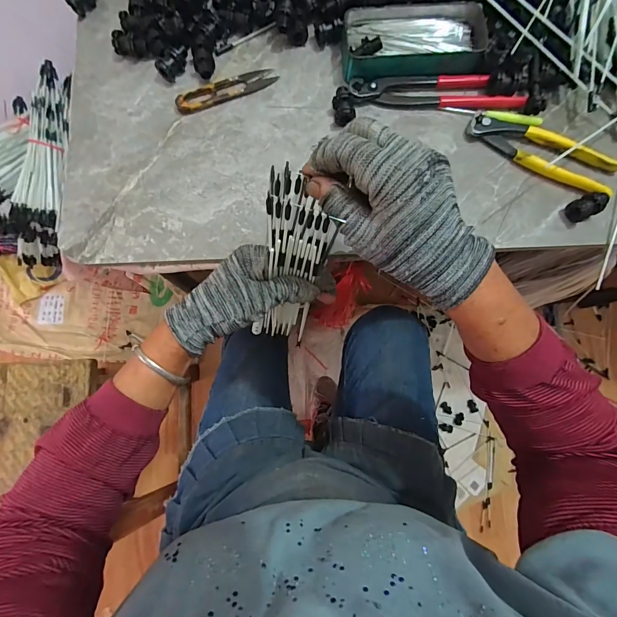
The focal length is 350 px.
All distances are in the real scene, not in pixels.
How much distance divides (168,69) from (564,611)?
56.0cm

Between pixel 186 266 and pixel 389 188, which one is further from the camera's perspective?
pixel 186 266

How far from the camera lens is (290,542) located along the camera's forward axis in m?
0.280

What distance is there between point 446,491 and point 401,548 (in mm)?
281

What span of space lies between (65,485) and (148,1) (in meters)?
0.515

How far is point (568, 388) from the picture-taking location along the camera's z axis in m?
0.257

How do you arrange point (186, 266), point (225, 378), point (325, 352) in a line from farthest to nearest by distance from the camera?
point (325, 352), point (225, 378), point (186, 266)

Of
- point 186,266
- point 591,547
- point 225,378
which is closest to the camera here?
point 591,547

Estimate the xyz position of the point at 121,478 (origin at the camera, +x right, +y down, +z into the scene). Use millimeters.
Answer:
(-155, 140, 283)

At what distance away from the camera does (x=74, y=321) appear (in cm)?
114.8

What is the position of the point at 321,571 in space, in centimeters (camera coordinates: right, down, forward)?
(0.9, 18.6, 24.3)

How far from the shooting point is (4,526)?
0.782 feet

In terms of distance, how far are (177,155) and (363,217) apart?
0.270m

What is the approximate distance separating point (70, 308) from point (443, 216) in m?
1.293

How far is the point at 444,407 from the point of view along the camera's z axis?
1099 mm

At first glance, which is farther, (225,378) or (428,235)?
(225,378)

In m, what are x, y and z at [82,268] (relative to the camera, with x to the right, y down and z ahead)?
(-0.269, -0.047, 0.407)

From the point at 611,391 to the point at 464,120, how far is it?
3.942 ft

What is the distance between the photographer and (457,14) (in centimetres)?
40.6

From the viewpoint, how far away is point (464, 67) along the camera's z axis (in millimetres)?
403

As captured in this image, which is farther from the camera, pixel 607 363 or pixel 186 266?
pixel 607 363

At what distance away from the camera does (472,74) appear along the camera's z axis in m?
0.408

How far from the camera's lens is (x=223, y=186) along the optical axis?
1.262ft
